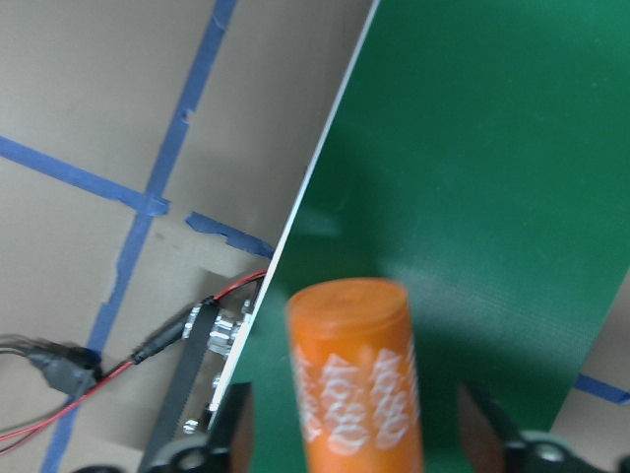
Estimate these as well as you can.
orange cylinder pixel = (355, 374)
